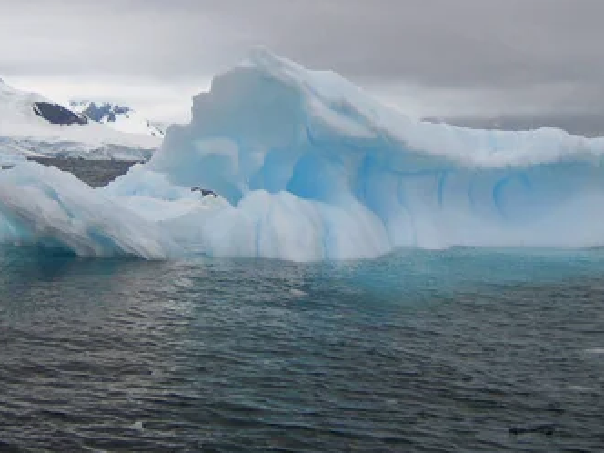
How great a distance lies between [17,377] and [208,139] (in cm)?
1866

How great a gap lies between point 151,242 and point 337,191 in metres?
7.34

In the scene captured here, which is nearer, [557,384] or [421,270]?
[557,384]

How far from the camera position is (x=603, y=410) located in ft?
37.6

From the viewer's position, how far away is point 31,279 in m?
21.4

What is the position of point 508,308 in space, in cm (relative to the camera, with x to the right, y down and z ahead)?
(469, 185, 1883)

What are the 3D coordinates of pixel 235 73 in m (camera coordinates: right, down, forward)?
(-2.25, -5.17, 27.24)

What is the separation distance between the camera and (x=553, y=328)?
16782mm

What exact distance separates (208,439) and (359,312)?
8341 millimetres

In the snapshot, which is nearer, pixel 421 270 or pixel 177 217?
pixel 421 270

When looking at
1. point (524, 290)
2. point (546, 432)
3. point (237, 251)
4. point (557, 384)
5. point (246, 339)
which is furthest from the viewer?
point (237, 251)

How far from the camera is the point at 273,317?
1709cm

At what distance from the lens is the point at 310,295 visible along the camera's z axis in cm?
1990

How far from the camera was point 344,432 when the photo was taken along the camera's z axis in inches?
405

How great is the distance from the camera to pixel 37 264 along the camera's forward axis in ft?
79.4

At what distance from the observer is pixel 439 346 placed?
1488cm

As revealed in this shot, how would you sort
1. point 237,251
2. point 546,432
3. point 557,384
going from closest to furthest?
point 546,432 → point 557,384 → point 237,251

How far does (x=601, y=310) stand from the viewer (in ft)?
62.5

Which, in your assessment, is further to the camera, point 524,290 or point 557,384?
point 524,290

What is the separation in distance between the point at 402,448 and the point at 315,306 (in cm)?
878

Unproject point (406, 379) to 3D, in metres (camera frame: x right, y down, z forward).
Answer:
(1.59, 2.32, 12.65)

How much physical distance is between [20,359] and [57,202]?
12327mm

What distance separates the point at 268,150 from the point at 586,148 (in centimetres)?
1191
